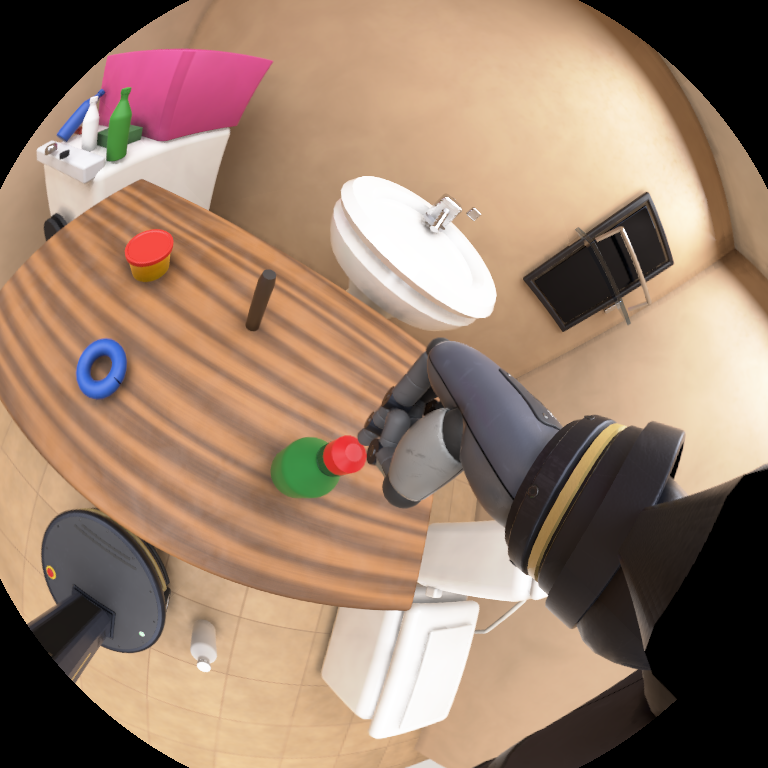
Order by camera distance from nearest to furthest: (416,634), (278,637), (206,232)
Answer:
(206,232) < (416,634) < (278,637)

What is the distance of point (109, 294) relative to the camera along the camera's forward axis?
242 millimetres

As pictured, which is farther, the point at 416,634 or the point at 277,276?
the point at 416,634

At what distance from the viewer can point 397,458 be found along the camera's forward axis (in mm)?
111

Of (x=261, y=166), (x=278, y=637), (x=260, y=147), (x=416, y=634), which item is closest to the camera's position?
(x=416, y=634)

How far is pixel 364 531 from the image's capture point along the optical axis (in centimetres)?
37.1

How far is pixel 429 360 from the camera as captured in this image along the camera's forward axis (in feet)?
0.427

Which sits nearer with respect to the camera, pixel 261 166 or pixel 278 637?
pixel 278 637

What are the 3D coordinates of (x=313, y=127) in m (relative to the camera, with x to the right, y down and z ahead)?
(-0.360, -1.311, 0.826)

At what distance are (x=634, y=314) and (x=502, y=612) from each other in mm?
2131

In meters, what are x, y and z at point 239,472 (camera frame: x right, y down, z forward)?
(-0.198, 0.121, 0.304)

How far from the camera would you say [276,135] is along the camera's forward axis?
0.857 meters

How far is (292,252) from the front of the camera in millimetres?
1508

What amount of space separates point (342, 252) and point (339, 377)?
1.073 ft

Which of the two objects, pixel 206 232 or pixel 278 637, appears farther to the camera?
pixel 278 637

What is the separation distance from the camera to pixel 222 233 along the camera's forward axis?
1.386 feet

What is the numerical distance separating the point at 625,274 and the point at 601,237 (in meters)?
0.399

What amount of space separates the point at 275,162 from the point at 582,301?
202.0cm

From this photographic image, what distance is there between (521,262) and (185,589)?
230.1 centimetres

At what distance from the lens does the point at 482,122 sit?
27.04 inches

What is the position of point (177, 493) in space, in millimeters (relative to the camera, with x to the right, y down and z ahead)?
(-268, 142, 240)

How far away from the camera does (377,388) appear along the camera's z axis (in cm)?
50.6

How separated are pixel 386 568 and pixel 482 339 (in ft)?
5.588
